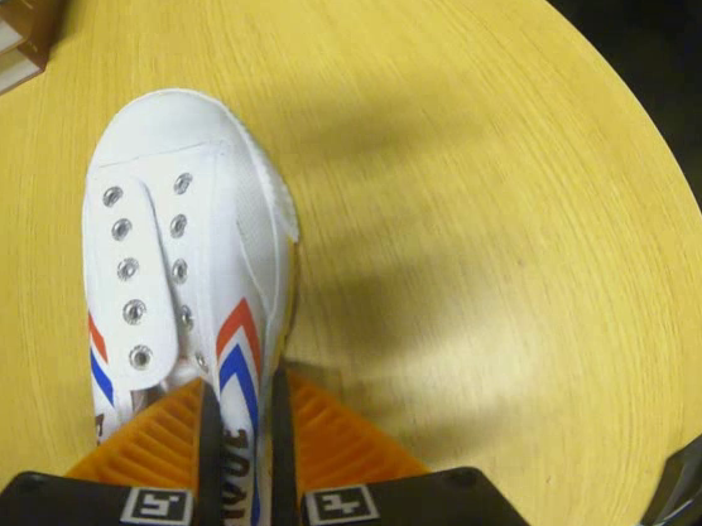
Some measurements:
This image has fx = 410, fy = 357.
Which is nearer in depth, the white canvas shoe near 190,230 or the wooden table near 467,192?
The white canvas shoe.
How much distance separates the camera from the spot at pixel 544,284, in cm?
16.8 cm.
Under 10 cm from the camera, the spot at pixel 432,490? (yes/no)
Yes.
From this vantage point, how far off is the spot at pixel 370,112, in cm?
19.6 cm.
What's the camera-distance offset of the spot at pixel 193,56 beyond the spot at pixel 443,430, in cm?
6.3 cm.
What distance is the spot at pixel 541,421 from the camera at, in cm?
15.4 cm.
